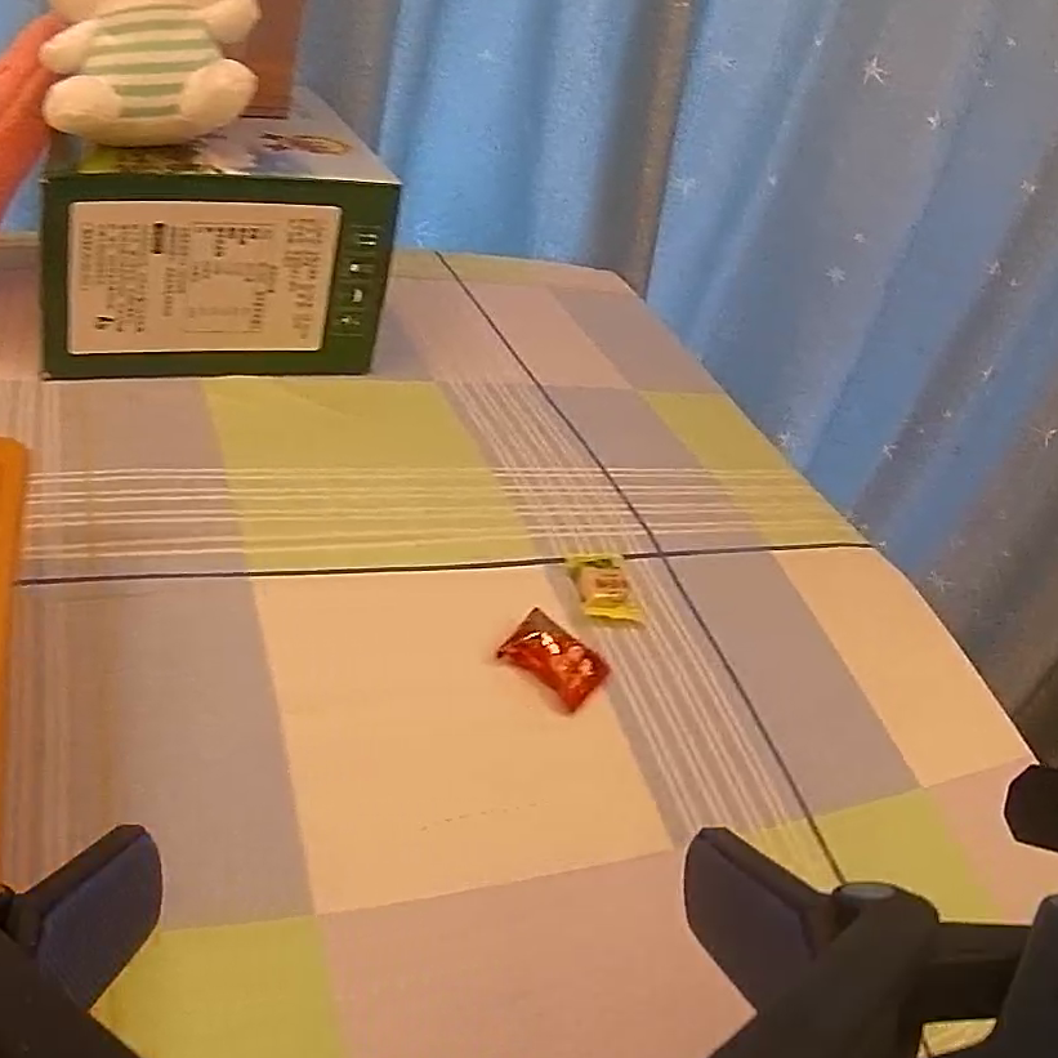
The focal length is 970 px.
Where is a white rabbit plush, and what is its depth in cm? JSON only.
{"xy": [148, 12], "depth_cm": 43.9}
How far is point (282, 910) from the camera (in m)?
0.319
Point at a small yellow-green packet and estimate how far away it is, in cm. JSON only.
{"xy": [602, 588], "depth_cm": 47.1}
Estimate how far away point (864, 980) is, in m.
0.077
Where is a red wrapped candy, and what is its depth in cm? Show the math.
Location: (554, 659)
Edge pixels: (513, 630), (594, 691)
Size in pixels = √((594 − 513)² + (691 − 630)²) = 101 px
True size ≈ 4.5 cm
Depth = focal length × true size / size in pixels = 970 × 4.5 / 101 = 43.2 cm
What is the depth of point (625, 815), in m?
0.379
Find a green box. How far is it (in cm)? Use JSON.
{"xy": [219, 276], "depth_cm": 51.7}
